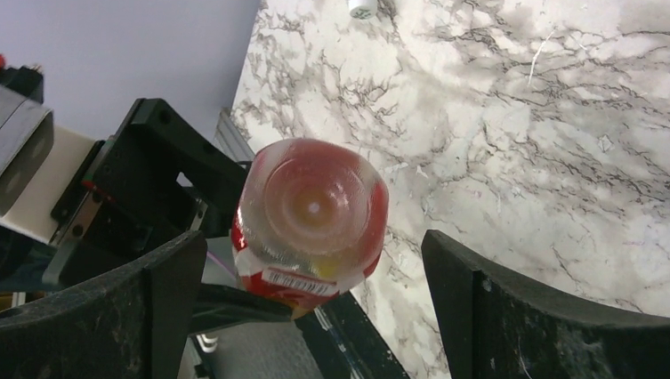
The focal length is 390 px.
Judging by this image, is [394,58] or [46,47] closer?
[394,58]

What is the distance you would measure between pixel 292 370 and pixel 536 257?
412 mm

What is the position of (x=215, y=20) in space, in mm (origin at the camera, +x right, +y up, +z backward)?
(-221, 313, -704)

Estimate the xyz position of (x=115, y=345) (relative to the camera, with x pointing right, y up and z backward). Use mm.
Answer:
(-49, -35, -85)

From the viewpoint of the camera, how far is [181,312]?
124 mm

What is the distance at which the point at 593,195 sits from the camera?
261mm

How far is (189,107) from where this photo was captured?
0.777m

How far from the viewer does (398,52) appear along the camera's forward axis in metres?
0.409

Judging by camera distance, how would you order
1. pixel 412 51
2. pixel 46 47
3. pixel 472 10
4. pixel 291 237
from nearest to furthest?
pixel 291 237, pixel 472 10, pixel 412 51, pixel 46 47

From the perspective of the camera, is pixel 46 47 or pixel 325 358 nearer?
pixel 325 358

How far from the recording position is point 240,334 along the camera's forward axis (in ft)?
2.355

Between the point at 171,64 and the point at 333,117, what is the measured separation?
396 millimetres

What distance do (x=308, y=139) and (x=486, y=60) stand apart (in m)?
0.220

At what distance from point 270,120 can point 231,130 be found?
0.545ft

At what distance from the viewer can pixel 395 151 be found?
409mm

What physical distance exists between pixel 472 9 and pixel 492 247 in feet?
0.679

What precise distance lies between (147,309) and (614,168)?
28.0cm

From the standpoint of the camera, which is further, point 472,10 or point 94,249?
point 472,10

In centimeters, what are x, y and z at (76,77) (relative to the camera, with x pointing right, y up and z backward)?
(-44.3, 19.2, -64.8)

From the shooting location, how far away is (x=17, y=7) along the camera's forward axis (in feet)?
1.835

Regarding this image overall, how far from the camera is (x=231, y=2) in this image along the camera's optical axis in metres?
0.700

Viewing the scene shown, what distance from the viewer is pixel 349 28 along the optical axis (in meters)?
0.476

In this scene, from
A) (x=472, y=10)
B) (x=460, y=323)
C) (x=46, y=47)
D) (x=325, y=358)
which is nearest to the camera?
(x=460, y=323)
